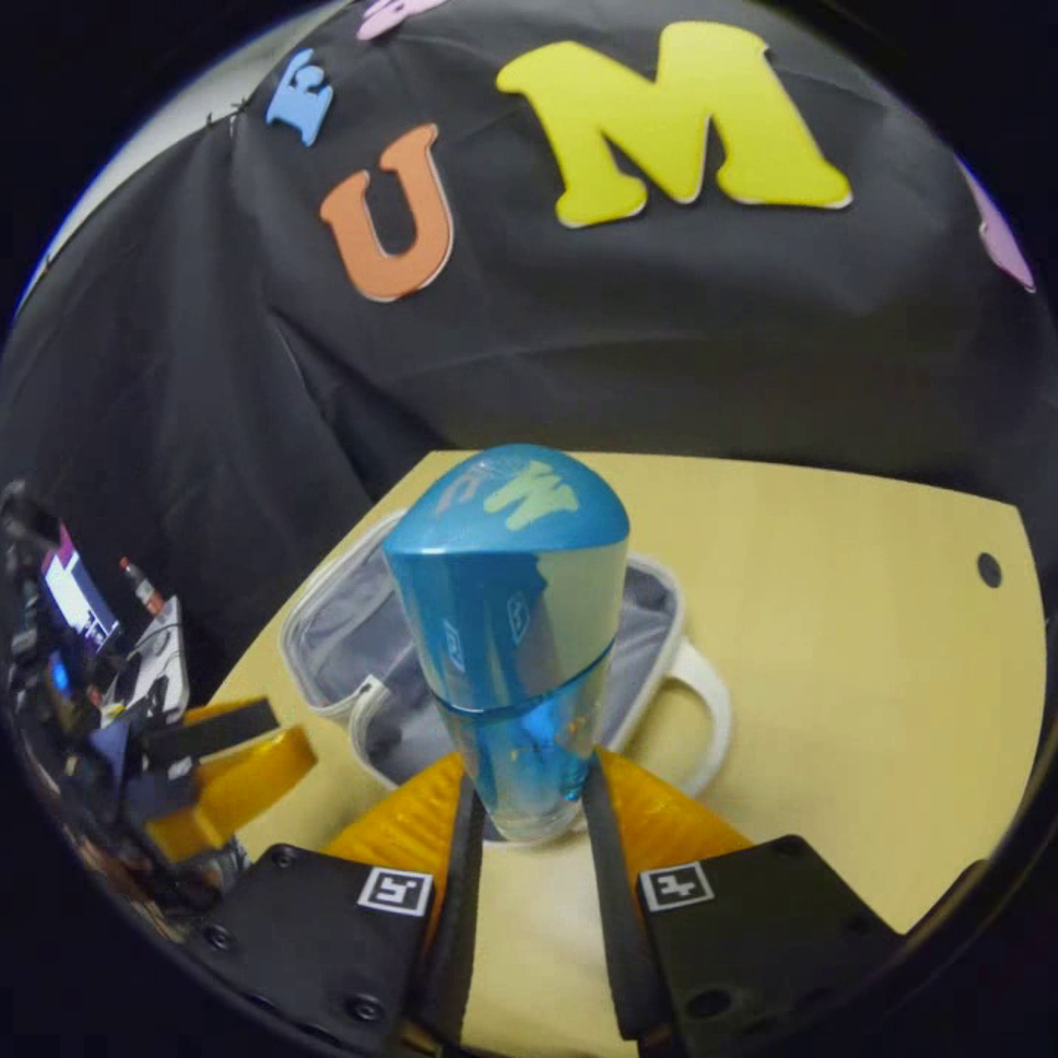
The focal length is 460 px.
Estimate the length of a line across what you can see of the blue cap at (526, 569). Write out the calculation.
Physical size ≈ 3.6 cm
Edges: (406, 610), (627, 536)
Apparent size = √((627 - 406)² + (610 - 536)²) = 233 px
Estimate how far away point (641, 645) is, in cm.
39.3
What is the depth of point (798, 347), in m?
0.433
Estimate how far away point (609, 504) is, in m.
0.075
